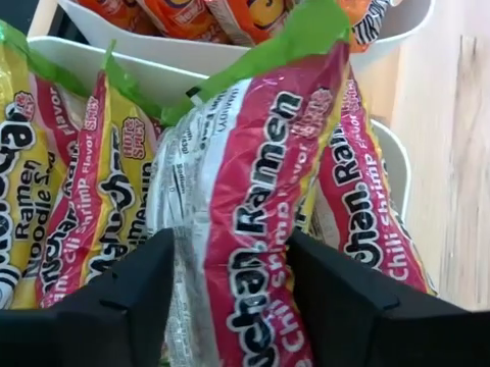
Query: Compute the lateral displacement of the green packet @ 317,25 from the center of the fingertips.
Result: About 2.3 centimeters to the right.
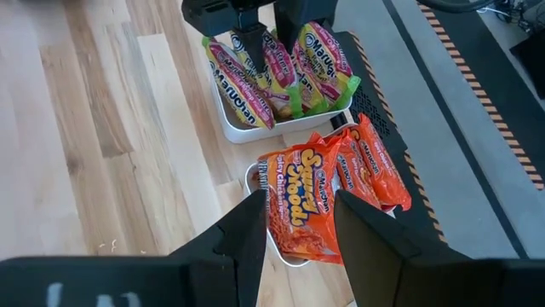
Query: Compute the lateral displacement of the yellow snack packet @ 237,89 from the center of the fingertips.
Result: About 5.9 centimeters to the left.
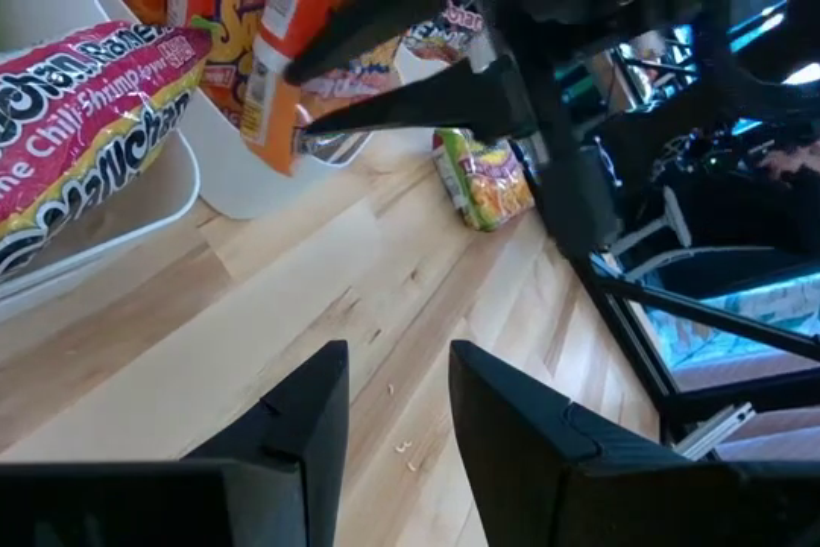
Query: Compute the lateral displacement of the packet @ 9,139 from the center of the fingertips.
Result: About 8.8 centimeters to the left.
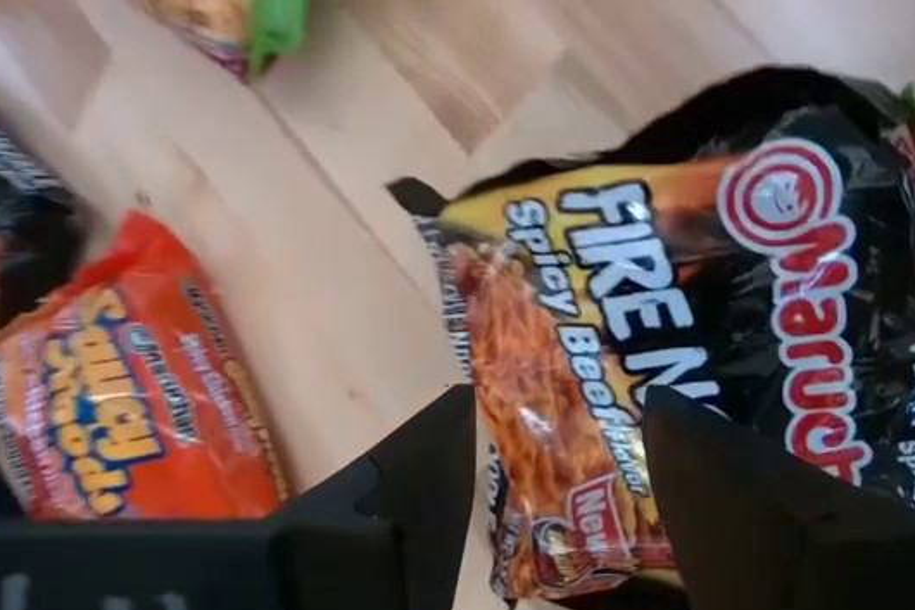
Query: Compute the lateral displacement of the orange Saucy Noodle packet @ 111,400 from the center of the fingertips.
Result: About 16.2 centimeters to the left.
